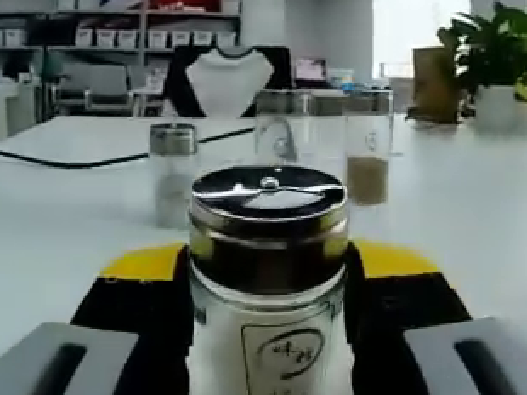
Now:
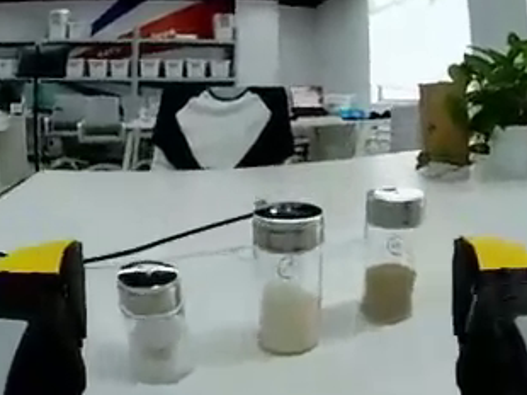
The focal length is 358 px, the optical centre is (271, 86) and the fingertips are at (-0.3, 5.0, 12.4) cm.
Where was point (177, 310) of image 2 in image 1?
[194, 155]
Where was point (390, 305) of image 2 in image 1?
[367, 189]
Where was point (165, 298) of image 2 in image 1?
[186, 142]
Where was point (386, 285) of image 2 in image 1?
[365, 172]
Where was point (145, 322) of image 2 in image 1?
[168, 162]
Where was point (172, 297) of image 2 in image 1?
[191, 143]
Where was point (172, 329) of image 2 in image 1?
[189, 172]
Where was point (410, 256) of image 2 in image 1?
[382, 150]
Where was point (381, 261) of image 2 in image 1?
[360, 154]
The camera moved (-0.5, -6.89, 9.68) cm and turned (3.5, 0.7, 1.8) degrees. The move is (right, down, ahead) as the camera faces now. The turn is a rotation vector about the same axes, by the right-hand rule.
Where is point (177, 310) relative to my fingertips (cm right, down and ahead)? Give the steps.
Same point in image 1: (194, 155)
Lens distortion: too large to triangulate
Estimated depth ≈ 19.9 cm
Right of the camera ≈ -6.3 cm
Down from the camera ≈ 15.0 cm
Offset = (right, down, depth) − fingertips = (-6.3, 15.0, 19.9) − (-0.3, 5.0, 12.4) = (-6.0, 10.0, 7.5) cm
Between the fingers? no
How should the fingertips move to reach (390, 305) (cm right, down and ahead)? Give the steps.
Same point in image 1: (367, 189)
Lens distortion: too large to triangulate
Estimated depth ≈ 26.2 cm
Right of the camera ≈ 10.5 cm
Down from the camera ≈ 19.5 cm
Offset = (right, down, depth) − fingertips = (10.5, 19.5, 26.2) − (-0.3, 5.0, 12.4) = (10.8, 14.5, 13.8) cm
Between the fingers? no
